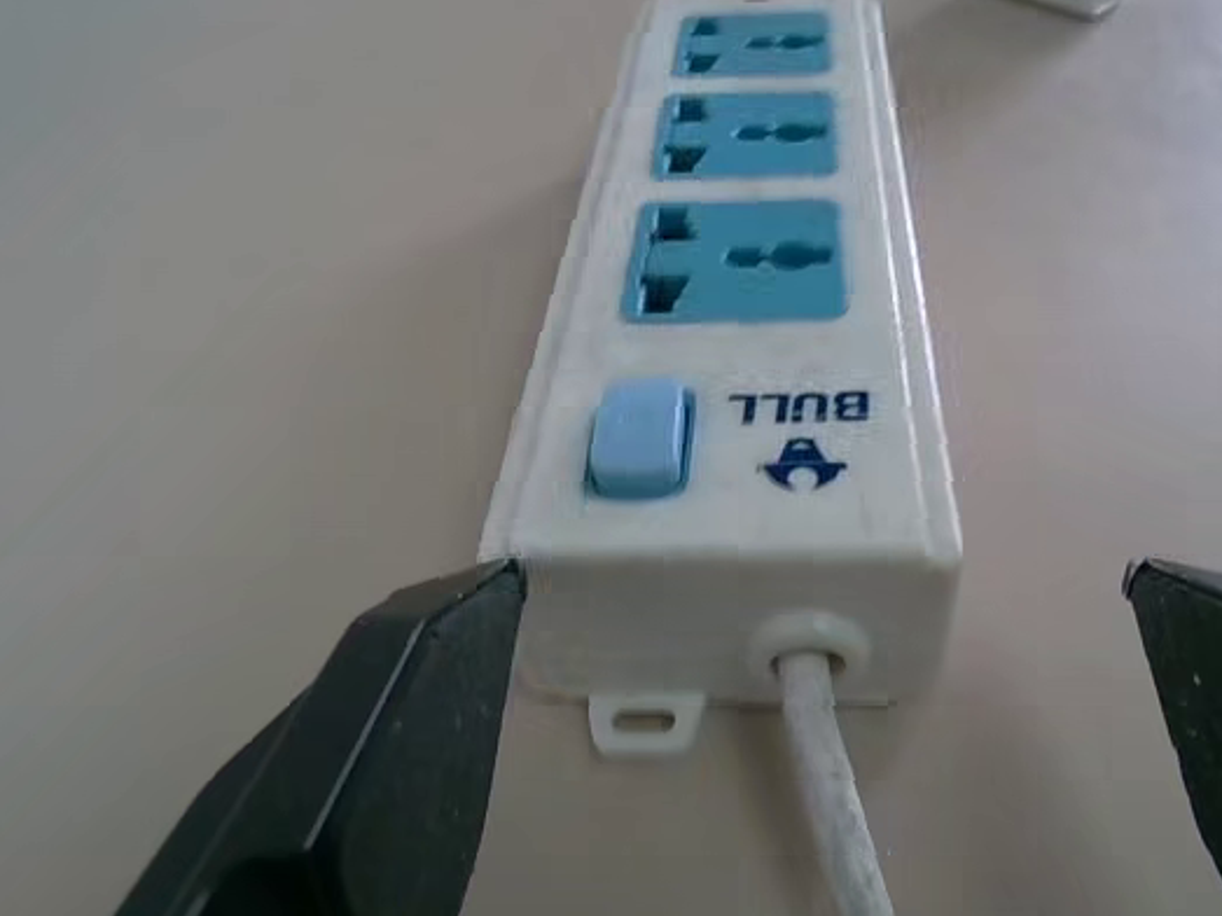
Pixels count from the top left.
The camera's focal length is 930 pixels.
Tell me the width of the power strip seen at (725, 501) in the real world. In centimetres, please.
5.7 centimetres
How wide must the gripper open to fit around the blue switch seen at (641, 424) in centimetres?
1.2 centimetres
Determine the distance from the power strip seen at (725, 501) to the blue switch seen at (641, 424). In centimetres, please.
1.5 centimetres
